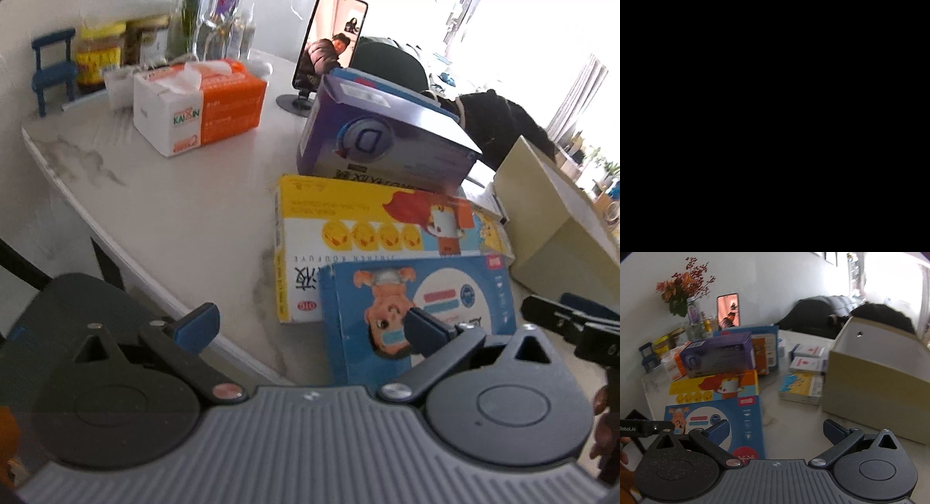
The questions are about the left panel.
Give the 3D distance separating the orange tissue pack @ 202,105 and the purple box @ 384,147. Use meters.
Approx. 0.176 m.

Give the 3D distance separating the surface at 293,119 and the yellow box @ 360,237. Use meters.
Approx. 0.264 m.

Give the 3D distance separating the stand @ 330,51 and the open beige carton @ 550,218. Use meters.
Approx. 0.363 m.

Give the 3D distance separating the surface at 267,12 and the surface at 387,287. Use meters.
Approx. 0.798 m.

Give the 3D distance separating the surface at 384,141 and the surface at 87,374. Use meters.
Approx. 0.221 m.

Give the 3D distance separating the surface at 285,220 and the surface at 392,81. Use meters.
Approx. 1.162 m.

